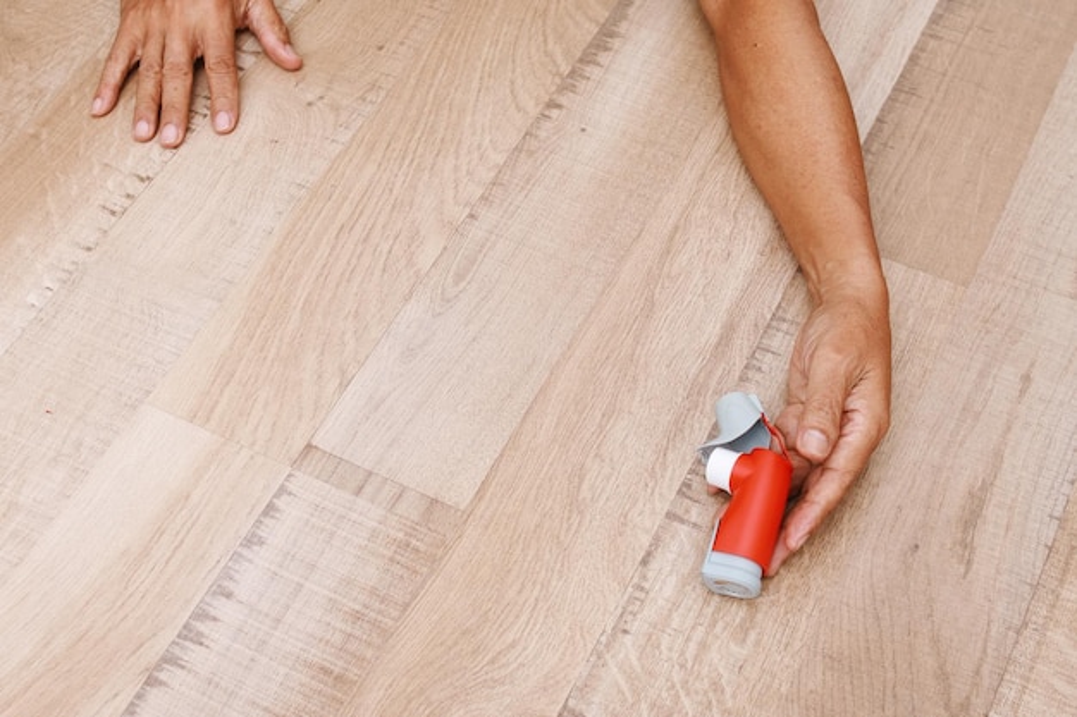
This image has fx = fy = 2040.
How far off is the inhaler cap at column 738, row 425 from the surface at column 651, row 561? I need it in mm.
86
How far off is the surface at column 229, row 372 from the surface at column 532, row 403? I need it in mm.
173
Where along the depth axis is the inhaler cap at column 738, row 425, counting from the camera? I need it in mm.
1081
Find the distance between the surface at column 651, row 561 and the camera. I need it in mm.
1086
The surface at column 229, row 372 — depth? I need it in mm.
1154
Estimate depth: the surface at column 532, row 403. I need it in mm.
1140
